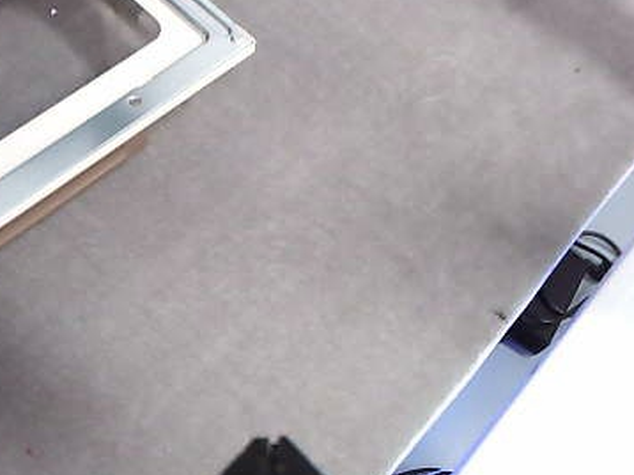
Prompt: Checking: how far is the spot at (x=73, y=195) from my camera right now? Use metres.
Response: About 0.474 metres.

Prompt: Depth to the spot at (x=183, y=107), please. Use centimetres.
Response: About 51.9 centimetres.

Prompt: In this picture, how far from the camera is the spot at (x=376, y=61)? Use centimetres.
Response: About 56.7 centimetres.

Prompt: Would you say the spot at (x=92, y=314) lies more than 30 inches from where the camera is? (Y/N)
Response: N.

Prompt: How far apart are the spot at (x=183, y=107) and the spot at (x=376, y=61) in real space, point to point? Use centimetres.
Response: About 14.0 centimetres.

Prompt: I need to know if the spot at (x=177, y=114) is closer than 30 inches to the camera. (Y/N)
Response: Y.

